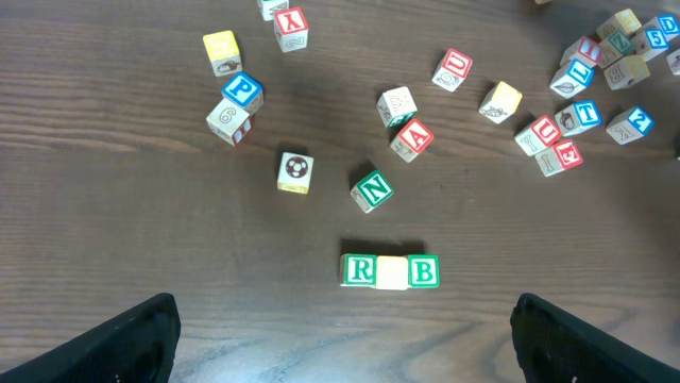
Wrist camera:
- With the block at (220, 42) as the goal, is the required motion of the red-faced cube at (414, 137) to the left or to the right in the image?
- Left.
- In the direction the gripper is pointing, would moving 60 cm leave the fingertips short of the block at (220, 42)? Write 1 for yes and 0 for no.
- 0
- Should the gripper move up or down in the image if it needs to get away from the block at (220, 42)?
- Down.
